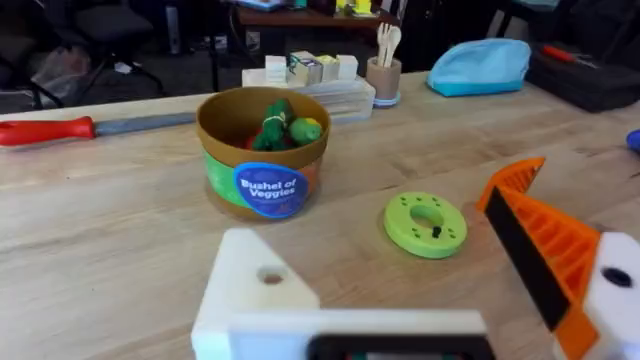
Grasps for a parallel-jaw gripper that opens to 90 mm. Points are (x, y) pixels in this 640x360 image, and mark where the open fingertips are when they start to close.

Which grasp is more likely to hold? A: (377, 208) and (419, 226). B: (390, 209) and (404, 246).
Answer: A

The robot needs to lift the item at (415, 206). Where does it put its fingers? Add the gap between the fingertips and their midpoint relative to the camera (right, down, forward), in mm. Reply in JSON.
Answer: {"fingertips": [[423, 222], [447, 273]], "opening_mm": 70, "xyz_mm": [123, 65, 382]}

